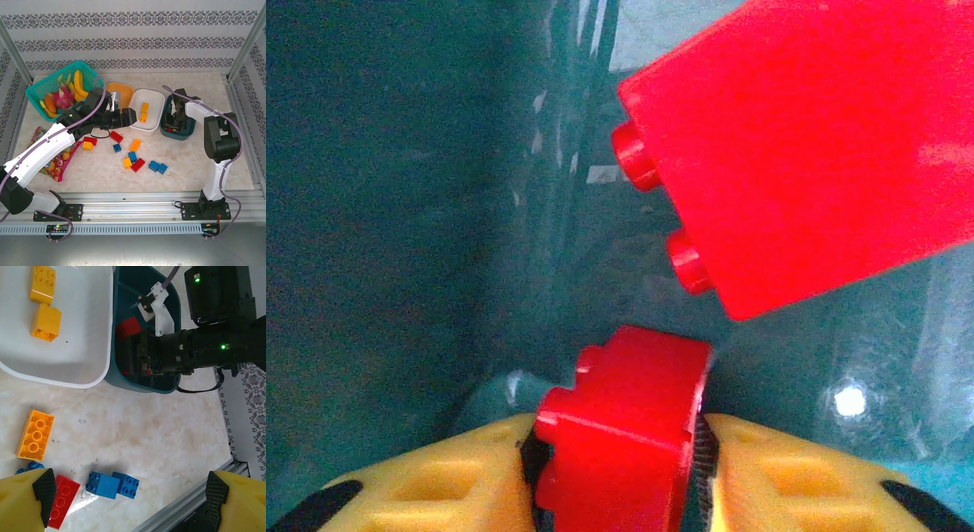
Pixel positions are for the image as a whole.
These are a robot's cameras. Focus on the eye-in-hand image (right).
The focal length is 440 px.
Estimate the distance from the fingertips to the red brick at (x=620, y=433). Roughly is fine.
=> ~1 inch
